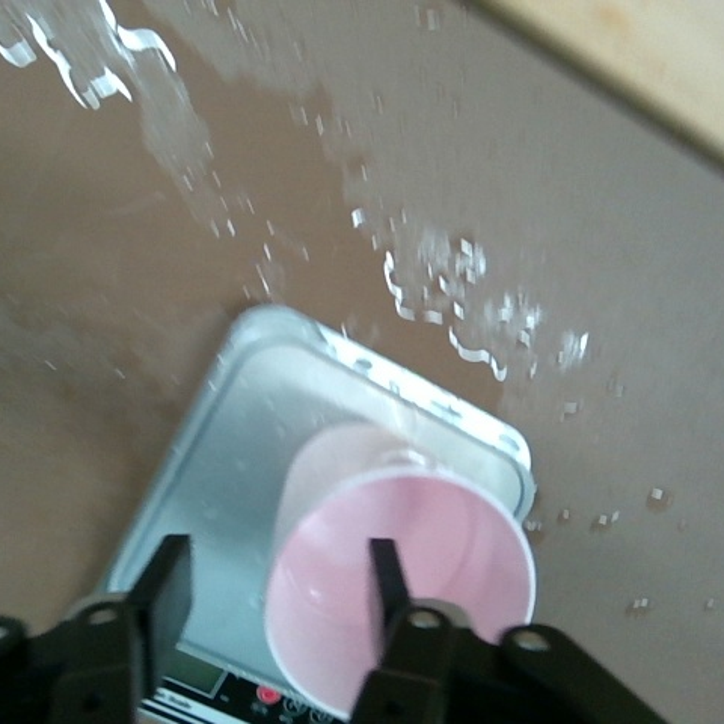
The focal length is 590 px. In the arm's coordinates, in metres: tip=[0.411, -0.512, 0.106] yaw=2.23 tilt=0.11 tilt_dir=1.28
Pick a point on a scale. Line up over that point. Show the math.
Scale: pixel (279, 439)
Going straight down, the gripper lands at: (278, 546)
Offset right in the picture ≈ 0.002 m
Offset up in the picture ≈ 0.022 m
Picture right, in the arm's axes = (cos(yaw), sin(yaw)) = (cos(2.23), sin(2.23)) = (-0.612, 0.790)
Picture up, in the arm's axes = (-sin(yaw), cos(yaw)) = (-0.790, -0.612)
Move = offset right * picture right + offset up * picture up = 0.002 * (-0.612, 0.790) + 0.022 * (-0.790, -0.612) = (-0.019, -0.012) m
Goal = tip + move = (0.411, -0.512) + (-0.019, -0.012) = (0.392, -0.524) m
Length of the move = sqrt((-0.019)^2 + (-0.012)^2) = 0.022 m
Lined up before moving (within 0.02 m)? 0.022 >= 0.02, so no
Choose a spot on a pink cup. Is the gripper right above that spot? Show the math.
Pink cup: pixel (459, 551)
Going straight down, the gripper lands at: (278, 546)
Offset right in the picture ≈ 0.070 m
Offset up in the picture ≈ -0.021 m
Picture right, in the arm's axes = (cos(yaw), sin(yaw)) = (cos(2.23), sin(2.23)) = (-0.612, 0.790)
Picture up, in the arm's axes = (-sin(yaw), cos(yaw)) = (-0.790, -0.612)
Move = offset right * picture right + offset up * picture up = 0.070 * (-0.612, 0.790) + (-0.021) * (-0.790, -0.612) = (-0.026, 0.068) m
Goal = tip + move = (0.411, -0.512) + (-0.026, 0.068) = (0.385, -0.444) m
Length of the move = sqrt((-0.026)^2 + 0.068^2) = 0.073 m
Lined up (within 0.02 m)? 0.073 >= 0.02, so no
